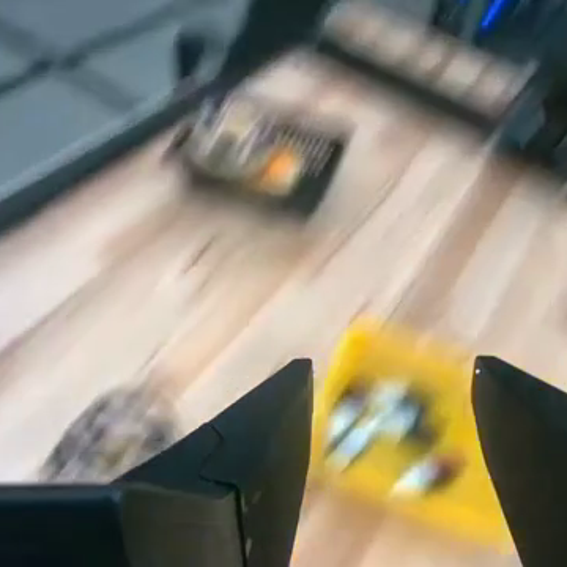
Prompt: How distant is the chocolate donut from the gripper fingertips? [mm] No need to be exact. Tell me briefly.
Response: I'd put it at 298 mm.

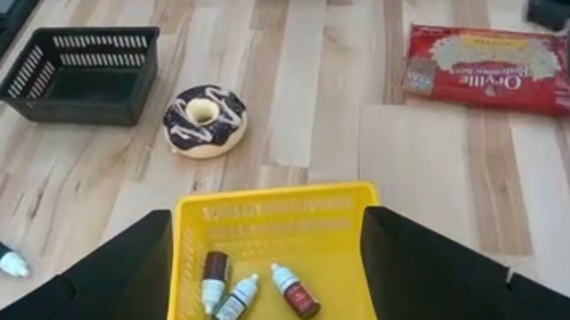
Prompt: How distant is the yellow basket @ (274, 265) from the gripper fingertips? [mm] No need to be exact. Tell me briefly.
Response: I'd put it at 316 mm.

